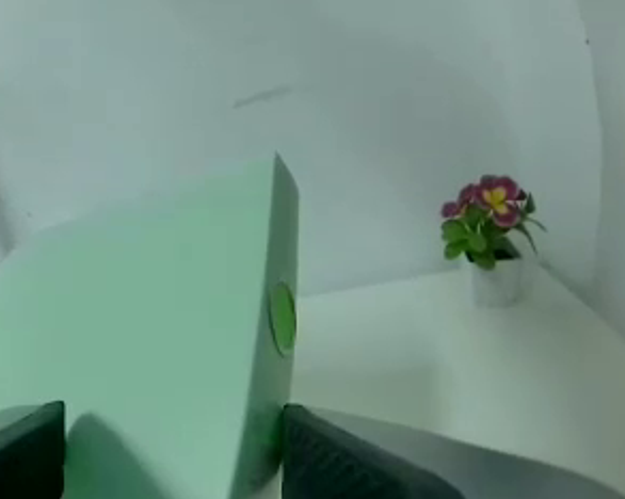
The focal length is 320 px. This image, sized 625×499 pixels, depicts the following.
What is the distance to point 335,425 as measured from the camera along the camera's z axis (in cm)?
7.7

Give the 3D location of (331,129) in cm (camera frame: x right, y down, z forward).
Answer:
(3.3, -16.5, 45.6)

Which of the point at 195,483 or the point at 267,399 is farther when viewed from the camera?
the point at 267,399

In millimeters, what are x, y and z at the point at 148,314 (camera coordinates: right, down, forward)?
(-52, 22, 95)

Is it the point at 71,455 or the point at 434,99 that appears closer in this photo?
the point at 71,455

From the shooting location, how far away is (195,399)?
0.260 feet

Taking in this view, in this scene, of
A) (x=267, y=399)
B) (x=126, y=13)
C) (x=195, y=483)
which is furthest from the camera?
(x=126, y=13)

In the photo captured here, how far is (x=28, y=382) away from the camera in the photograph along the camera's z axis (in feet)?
0.262

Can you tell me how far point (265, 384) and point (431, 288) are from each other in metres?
0.448

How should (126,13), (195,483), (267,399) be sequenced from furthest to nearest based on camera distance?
(126,13), (267,399), (195,483)

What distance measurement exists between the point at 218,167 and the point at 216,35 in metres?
0.191

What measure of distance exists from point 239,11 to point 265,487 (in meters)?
0.504

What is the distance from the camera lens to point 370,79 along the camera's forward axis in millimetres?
437

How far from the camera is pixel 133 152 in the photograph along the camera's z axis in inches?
17.17

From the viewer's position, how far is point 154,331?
0.091m

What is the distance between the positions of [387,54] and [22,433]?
51.6 centimetres

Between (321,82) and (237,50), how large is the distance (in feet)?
0.400

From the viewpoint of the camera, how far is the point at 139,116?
41.9cm

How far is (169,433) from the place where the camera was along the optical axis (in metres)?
0.073

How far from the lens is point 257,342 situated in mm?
90

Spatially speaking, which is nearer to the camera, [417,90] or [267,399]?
[267,399]

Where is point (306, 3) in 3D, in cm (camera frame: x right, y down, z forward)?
(1.7, -32.8, 39.3)

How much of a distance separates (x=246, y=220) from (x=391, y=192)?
0.408 m
